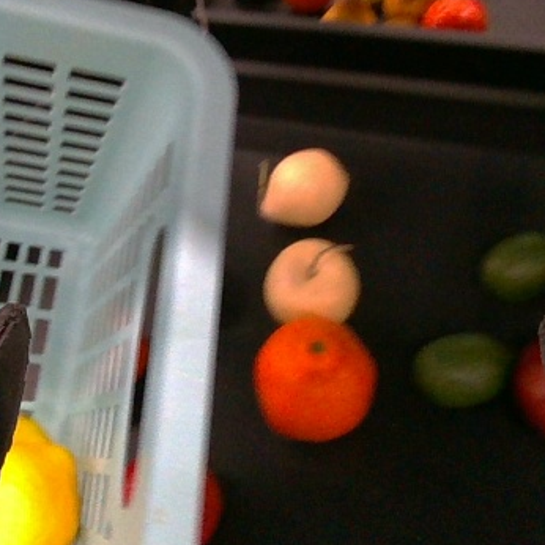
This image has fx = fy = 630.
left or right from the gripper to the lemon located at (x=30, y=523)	left
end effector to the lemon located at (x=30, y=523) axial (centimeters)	9.1
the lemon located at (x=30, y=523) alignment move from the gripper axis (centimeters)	left 9.8, down 20.2
